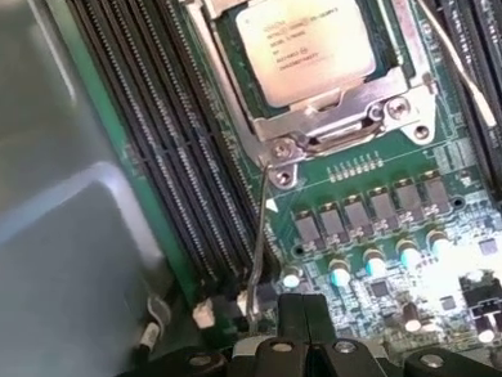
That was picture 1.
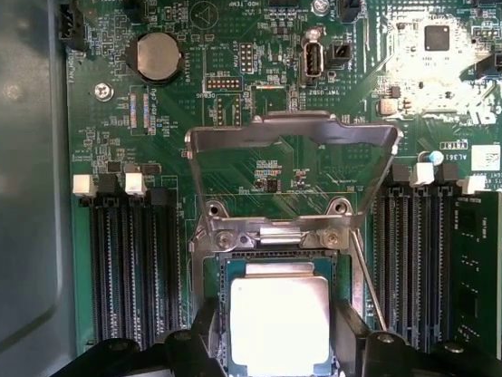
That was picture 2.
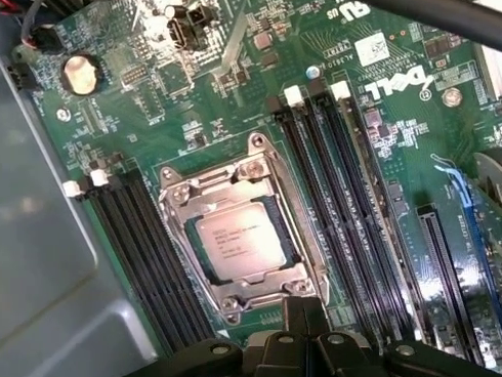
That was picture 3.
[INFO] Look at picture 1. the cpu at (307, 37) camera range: 177 millimetres
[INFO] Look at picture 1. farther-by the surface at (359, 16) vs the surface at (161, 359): 69 millimetres
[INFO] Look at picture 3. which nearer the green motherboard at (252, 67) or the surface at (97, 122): the green motherboard at (252, 67)
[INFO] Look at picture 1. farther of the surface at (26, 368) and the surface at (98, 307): the surface at (98, 307)
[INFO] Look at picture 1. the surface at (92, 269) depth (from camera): 185 millimetres
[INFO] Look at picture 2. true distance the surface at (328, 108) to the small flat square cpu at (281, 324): 96 millimetres
